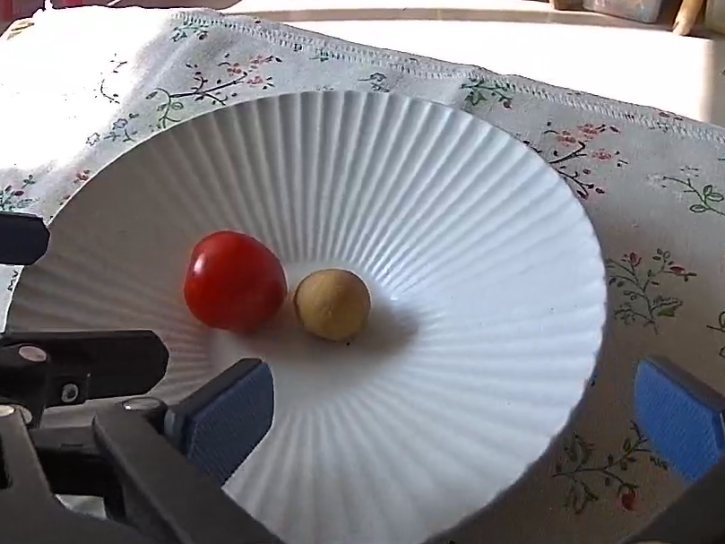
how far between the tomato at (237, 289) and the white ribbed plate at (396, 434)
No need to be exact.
8 cm
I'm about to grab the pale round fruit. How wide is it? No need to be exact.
3 cm
